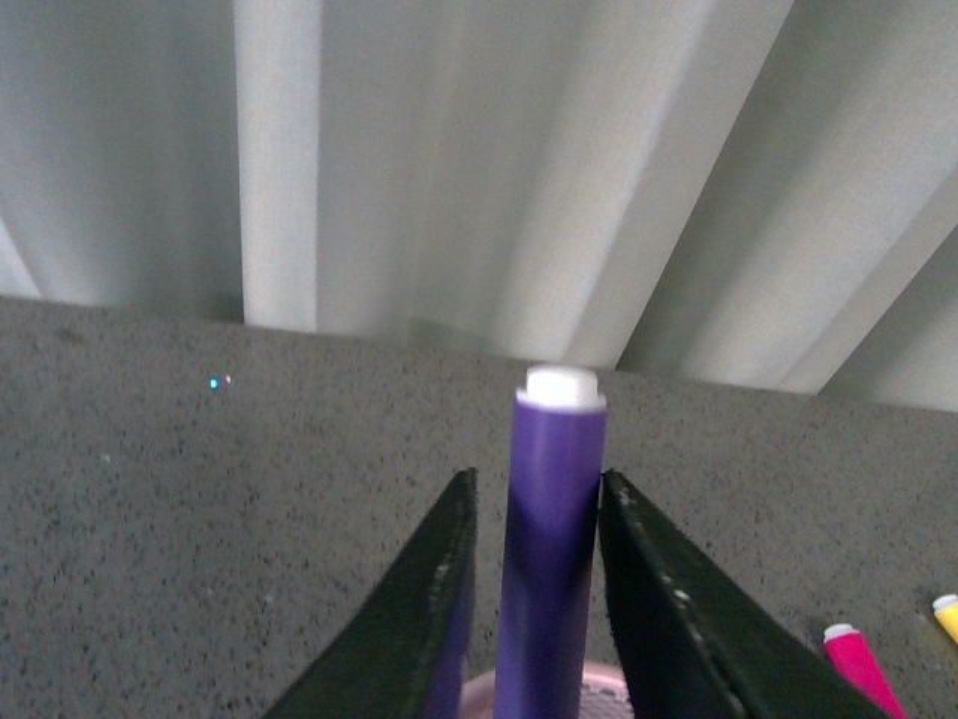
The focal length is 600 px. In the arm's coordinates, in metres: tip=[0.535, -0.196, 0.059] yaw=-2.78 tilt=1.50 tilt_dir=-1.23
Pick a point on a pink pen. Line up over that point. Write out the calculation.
Pink pen: pixel (846, 647)
Where the gripper would land: (531, 494)
Error right in the image ≈ 0.184 m
Error up in the image ≈ 0.071 m, after correcting for the viewing angle (in raw pixels, the point is below the landing spot)
Image right, in the arm's axes = (cos(yaw), sin(yaw)) = (cos(-2.78), sin(-2.78)) = (-0.935, -0.354)
Image up, in the arm's axes = (-sin(yaw), cos(yaw)) = (0.354, -0.935)
Move = error right × image right + error up × image up = 0.184 × (-0.935, -0.354) + 0.071 × (0.354, -0.935) = (-0.147, -0.132) m
New position = tip + move = (0.535, -0.196) + (-0.147, -0.132) = (0.388, -0.328) m
Length of the move = √((-0.147)² + (-0.132)²) = 0.198 m
Lined up to begin with (within 0.02 m)? 0.198 ≥ 0.02, so no
